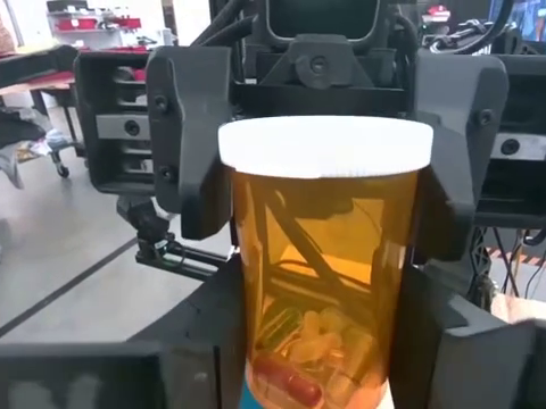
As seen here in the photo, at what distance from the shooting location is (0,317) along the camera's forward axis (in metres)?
1.897

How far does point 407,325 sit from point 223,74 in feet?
0.304

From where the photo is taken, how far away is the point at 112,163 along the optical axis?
151mm

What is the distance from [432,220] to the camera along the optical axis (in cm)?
8.0

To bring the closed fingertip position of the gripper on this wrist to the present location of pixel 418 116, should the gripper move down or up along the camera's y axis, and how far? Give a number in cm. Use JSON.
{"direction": "up", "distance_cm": 4.5}

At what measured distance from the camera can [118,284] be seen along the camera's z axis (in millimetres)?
2138

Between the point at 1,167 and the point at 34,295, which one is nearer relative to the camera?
the point at 34,295

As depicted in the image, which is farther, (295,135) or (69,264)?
(69,264)

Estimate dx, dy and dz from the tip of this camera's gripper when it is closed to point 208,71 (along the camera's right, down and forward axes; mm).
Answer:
(-30, -62, 11)

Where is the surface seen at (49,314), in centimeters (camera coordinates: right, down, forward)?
(-119.1, 58.5, 192.1)

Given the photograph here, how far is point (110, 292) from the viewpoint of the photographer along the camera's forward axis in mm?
2075

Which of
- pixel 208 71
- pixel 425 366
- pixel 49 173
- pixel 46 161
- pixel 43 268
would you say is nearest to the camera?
pixel 425 366

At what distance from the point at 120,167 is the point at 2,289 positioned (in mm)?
2524

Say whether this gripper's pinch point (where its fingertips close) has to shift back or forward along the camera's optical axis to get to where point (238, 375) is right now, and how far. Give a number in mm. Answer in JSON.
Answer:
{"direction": "back", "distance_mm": 26}

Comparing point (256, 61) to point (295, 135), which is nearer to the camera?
point (295, 135)

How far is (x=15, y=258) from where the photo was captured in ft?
7.813

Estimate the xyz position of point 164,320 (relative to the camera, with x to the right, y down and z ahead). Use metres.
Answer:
(-0.020, 0.022, 0.068)

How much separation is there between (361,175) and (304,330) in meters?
0.037

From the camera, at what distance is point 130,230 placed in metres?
2.711

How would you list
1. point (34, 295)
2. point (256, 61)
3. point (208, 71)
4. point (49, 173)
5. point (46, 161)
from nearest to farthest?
point (208, 71) → point (256, 61) → point (34, 295) → point (49, 173) → point (46, 161)

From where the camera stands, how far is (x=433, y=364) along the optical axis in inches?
2.41

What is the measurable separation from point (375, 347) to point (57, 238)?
9.806 feet

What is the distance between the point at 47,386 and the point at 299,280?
50 mm

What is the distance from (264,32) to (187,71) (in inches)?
1.74

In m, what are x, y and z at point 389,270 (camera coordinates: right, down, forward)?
(0.024, 0.014, 0.077)

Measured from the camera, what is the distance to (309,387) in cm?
8.2

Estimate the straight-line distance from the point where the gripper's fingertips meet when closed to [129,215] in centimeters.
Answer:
73.2
